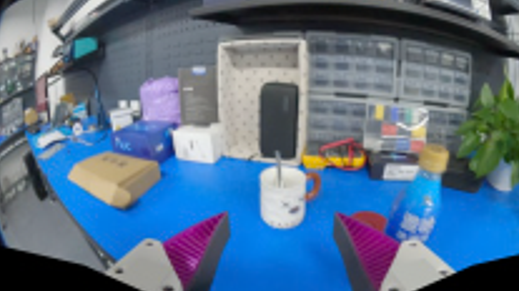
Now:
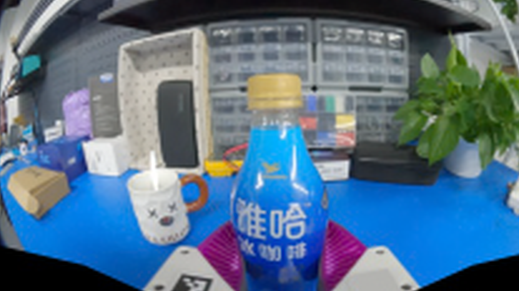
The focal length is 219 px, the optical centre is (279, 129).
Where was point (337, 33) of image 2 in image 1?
[418, 54]
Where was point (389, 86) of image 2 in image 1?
[454, 103]
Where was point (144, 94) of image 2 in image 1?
[240, 88]
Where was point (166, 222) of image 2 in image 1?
[294, 210]
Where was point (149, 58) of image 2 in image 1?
[246, 57]
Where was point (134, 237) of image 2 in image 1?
[251, 221]
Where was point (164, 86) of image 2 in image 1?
[268, 87]
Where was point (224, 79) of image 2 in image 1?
[321, 83]
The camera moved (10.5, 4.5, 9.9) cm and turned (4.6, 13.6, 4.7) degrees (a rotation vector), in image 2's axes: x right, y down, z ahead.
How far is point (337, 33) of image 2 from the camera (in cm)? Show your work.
Same point in image 1: (418, 54)
Lens distortion: too large to triangulate
Estimated depth ≈ 51.7 cm
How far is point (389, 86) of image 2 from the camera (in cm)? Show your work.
Same point in image 1: (454, 103)
Lens distortion: too large to triangulate
Estimated depth ≈ 55.0 cm
